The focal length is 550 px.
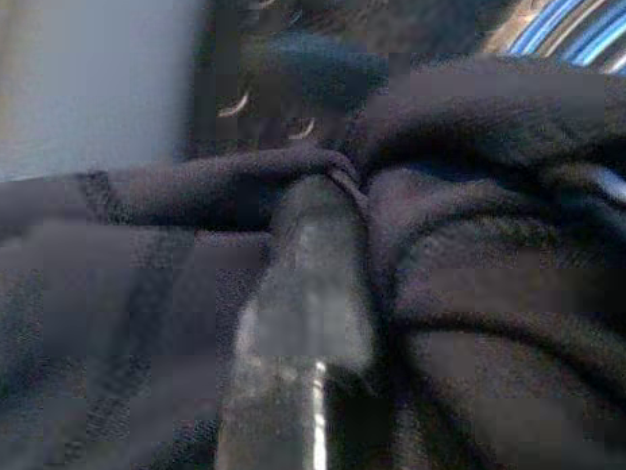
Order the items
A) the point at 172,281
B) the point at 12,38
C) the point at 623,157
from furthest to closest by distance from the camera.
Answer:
the point at 12,38 > the point at 172,281 > the point at 623,157

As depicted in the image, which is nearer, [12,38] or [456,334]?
[456,334]

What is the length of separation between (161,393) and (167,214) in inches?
1.25

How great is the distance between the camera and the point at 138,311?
0.092 m

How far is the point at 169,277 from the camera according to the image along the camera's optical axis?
93 mm

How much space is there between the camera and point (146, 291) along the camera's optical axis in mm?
93

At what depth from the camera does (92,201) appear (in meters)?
0.103

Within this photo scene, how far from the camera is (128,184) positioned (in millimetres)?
102

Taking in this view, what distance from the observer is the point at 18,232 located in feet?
0.348

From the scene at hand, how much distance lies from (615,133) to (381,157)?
3.1 cm

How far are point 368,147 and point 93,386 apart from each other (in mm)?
59

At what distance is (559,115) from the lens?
0.211 ft

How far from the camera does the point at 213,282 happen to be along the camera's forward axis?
91mm

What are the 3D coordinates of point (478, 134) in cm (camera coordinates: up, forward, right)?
(1.3, 6.9, 2.1)

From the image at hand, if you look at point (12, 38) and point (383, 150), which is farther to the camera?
point (12, 38)

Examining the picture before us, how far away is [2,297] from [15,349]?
0.033ft

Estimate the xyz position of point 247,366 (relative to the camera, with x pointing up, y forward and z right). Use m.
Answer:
(-0.014, 0.058, -0.007)

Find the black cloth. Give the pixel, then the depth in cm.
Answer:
(112, 326), 9.2 cm
